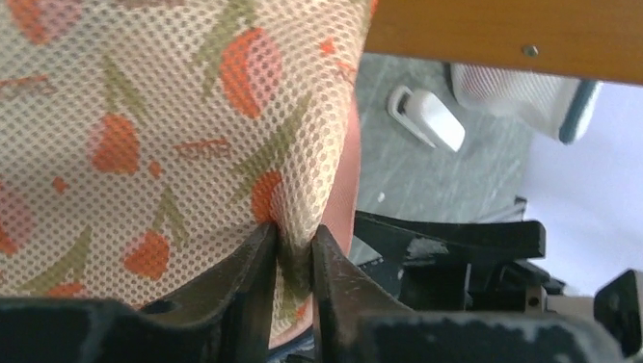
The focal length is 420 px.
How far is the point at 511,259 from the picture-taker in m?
0.248

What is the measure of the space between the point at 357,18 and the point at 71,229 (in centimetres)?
11.5

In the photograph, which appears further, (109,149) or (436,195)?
(436,195)

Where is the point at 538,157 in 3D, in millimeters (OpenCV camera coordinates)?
(398, -44, 768)

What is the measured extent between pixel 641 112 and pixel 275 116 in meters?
0.747

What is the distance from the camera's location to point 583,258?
2.419 feet

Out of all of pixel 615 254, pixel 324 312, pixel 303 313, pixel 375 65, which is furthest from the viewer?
pixel 615 254

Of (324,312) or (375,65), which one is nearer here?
(324,312)

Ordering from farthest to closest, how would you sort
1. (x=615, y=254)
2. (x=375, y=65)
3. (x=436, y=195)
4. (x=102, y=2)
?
(x=615, y=254) → (x=436, y=195) → (x=375, y=65) → (x=102, y=2)

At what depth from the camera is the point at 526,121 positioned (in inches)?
16.76

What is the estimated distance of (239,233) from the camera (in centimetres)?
13.6

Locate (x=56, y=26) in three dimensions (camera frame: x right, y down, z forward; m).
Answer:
(-0.077, -0.045, 0.117)

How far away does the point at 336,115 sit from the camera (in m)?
0.131

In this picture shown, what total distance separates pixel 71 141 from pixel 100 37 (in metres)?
0.032

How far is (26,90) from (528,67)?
20.5cm

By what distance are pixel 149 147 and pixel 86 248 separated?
0.039m

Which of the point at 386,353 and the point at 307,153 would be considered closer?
the point at 386,353

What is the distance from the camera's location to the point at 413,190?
1.547ft

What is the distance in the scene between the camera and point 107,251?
13.2cm

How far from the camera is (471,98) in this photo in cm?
43.2

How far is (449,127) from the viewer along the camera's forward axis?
409mm

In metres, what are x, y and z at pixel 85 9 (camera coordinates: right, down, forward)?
(-0.069, -0.050, 0.118)

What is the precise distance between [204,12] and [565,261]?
0.818 meters
